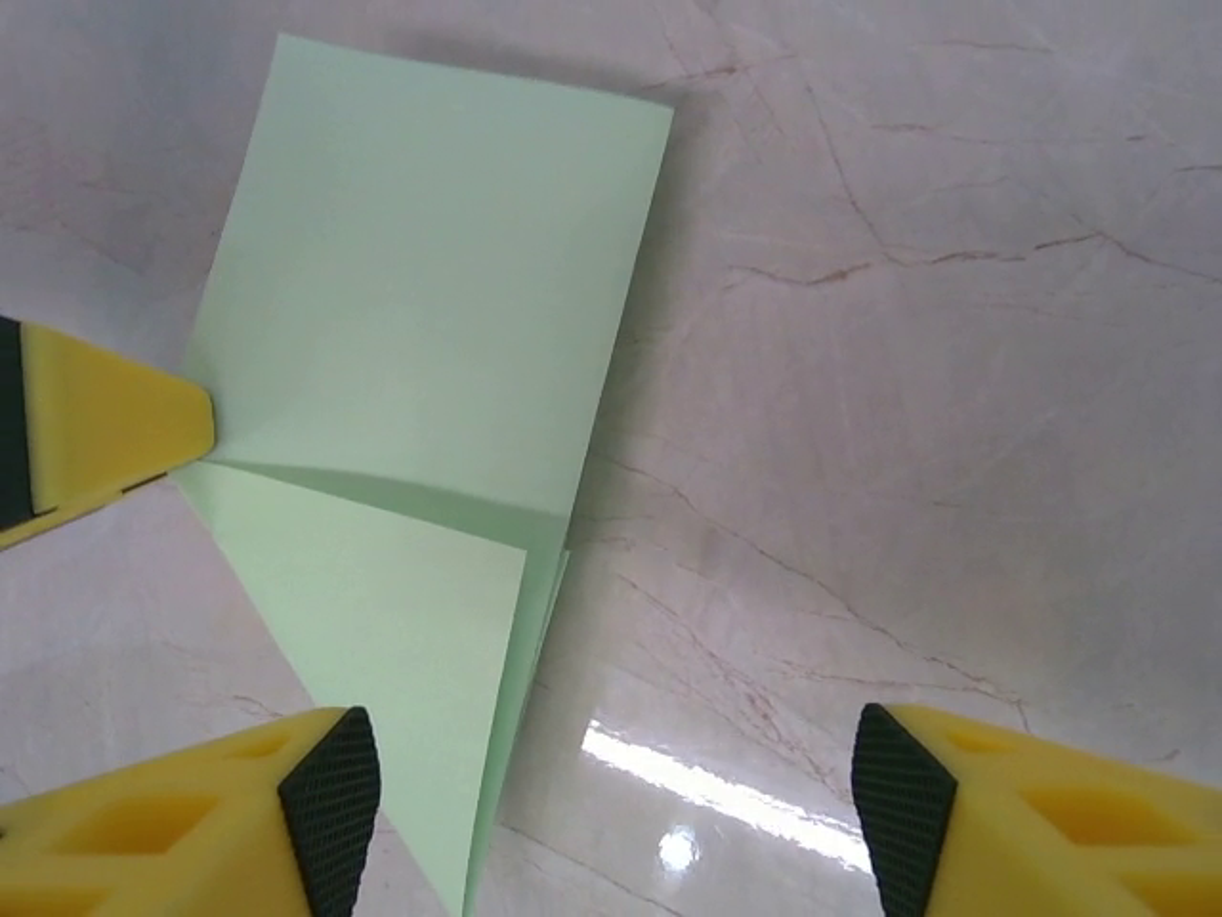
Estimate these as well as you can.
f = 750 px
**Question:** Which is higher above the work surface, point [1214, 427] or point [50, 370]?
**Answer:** point [50, 370]

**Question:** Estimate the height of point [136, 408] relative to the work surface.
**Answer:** approximately 6.5 centimeters

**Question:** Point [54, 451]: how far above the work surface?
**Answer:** approximately 8.1 centimeters

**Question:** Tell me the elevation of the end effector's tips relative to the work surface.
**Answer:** approximately 7.4 centimeters

